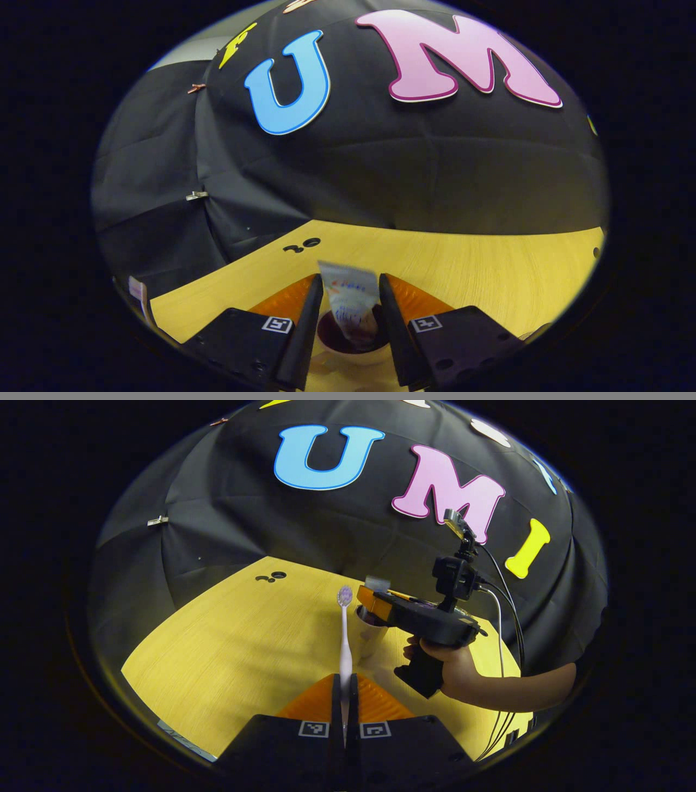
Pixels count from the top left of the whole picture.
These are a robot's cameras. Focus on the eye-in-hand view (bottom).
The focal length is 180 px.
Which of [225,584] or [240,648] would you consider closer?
[240,648]

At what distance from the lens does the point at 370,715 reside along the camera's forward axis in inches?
3.09

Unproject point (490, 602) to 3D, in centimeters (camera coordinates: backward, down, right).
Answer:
(-59.6, 1.2, 65.1)

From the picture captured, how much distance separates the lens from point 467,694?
0.448ft

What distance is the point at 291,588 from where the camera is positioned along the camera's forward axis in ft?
1.654

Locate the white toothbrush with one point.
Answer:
(344,640)

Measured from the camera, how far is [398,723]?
6.3 centimetres

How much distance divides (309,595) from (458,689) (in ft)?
1.470

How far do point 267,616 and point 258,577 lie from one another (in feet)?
0.676

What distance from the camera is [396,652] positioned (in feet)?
1.237

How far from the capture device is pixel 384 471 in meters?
0.357

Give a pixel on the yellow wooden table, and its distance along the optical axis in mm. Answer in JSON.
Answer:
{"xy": [218, 644], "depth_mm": 262}

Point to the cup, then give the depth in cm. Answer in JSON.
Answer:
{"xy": [371, 638], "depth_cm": 30.4}

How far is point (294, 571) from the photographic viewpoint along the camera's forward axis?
599mm

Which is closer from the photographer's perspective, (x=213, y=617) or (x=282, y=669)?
(x=282, y=669)

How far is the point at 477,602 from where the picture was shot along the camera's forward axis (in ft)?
2.009

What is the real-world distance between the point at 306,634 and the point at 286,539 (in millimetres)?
407

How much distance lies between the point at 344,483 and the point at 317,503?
10.9 cm

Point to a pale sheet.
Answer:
(174, 733)

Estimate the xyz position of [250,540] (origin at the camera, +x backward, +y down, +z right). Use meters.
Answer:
(-0.561, -0.263, -0.368)

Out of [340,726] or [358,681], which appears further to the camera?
[358,681]
